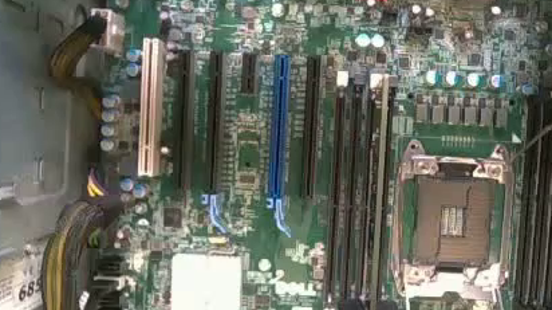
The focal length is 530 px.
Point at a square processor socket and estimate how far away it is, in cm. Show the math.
Pixel: (454, 208)
Opposite edges: (452, 266), (457, 180)
Size in the image = sqrt((457 - 452)**2 + (266 - 180)**2) = 86 px
Actual size ~ 5.6 cm
Distance = focal length * actual size / size in the image = 530 * 5.6 / 86 = 34.5 cm
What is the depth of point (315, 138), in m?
0.333
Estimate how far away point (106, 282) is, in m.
0.333
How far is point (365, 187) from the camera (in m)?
0.339
